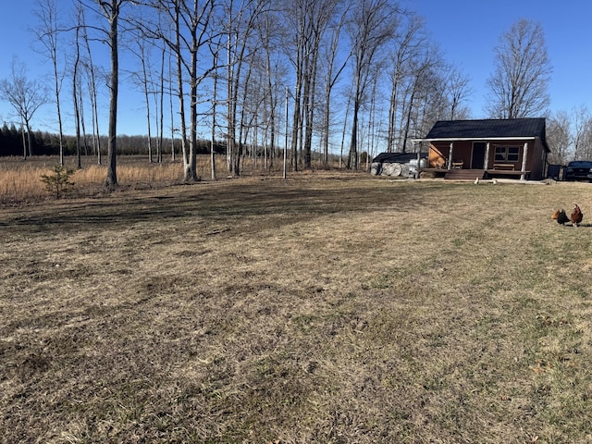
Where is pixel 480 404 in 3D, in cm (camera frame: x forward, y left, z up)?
(205, -104, -103)

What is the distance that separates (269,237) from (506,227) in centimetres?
459

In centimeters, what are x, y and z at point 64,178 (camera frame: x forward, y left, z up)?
(1099, 698, 130)

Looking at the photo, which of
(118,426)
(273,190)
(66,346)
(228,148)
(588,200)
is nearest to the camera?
(118,426)

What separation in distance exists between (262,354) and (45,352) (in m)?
1.48

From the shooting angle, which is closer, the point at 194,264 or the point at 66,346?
the point at 66,346

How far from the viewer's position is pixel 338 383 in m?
2.24

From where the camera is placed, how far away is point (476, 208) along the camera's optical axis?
9.55 meters

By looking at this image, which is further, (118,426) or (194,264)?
(194,264)

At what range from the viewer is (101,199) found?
10930 mm

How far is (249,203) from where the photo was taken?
10344mm

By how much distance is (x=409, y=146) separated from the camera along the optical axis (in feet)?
147

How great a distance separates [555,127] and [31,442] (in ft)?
236

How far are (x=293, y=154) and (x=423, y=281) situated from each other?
24576mm

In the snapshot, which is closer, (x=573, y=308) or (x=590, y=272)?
(x=573, y=308)

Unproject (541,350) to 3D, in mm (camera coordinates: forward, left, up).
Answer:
(2617, -1761, -919)

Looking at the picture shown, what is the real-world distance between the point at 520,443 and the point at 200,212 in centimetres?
764

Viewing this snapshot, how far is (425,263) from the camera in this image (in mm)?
4668

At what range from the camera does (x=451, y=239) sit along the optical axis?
602cm

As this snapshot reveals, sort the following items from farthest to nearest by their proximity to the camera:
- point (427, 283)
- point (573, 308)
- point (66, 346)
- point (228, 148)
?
point (228, 148), point (427, 283), point (573, 308), point (66, 346)

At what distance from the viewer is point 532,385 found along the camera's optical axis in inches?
87.4

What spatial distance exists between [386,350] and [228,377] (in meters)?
1.12

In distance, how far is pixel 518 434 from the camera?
1839 mm
